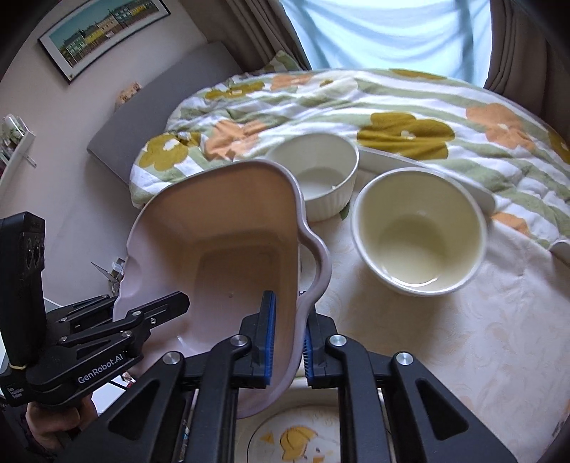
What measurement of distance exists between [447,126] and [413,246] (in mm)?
528

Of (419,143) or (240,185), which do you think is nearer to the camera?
(240,185)

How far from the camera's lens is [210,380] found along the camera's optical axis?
5.4cm

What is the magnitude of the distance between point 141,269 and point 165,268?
2.3 cm

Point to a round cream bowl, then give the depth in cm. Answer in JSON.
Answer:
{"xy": [420, 232], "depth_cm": 16.7}

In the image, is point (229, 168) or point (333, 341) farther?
point (229, 168)

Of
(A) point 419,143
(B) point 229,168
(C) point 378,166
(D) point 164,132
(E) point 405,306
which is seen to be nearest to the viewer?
(B) point 229,168

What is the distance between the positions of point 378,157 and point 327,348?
191mm

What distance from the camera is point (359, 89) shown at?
60.6cm

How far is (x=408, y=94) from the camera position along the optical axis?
0.525 m

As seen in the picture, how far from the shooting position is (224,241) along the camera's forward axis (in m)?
0.170

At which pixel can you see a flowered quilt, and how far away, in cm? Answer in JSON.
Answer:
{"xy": [392, 107], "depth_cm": 51.8}

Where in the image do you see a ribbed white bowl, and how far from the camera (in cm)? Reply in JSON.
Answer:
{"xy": [317, 178], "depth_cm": 25.1}

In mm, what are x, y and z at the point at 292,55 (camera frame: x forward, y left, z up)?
(957, -41, 1135)

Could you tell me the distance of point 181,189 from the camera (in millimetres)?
142

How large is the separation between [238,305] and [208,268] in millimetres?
42

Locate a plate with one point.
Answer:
[296, 442]

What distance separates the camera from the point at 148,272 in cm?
15.5

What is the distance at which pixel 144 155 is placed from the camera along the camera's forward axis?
2.396 feet

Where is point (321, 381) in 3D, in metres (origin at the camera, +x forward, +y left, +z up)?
(0.060, -0.012, -0.045)

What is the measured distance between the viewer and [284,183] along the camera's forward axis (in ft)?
0.387

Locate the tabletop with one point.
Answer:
(481,338)
